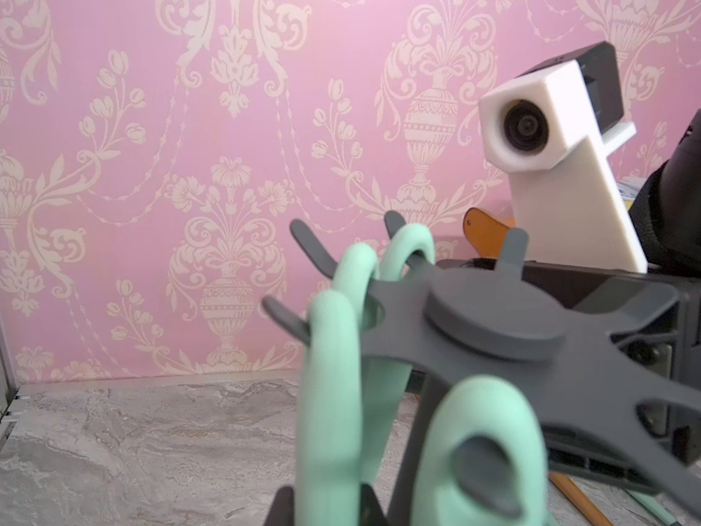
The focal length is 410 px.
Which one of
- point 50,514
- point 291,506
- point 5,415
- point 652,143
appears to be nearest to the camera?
point 291,506

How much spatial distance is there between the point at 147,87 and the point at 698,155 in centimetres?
51.4

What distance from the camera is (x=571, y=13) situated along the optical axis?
59.1 cm

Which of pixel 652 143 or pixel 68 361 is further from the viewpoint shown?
pixel 652 143

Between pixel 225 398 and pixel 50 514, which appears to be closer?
pixel 50 514

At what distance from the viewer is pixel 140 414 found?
0.549 meters

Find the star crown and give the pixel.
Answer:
[493, 323]

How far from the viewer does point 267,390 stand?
2.069 feet

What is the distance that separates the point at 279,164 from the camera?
1.840ft

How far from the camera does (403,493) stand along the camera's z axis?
0.309ft

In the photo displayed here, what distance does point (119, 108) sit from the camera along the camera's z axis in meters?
0.481

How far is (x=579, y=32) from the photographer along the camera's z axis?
60.5cm

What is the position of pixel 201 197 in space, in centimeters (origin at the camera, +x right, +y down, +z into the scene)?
(-20.6, -8.3, 54.9)

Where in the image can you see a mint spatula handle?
(330,418)

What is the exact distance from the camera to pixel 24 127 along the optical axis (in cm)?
46.0

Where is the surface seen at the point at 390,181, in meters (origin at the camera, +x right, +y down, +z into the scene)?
(0.056, -0.113, 0.617)

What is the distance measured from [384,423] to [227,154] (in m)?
0.496

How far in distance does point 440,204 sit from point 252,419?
415 mm

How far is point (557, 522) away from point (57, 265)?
71.4cm
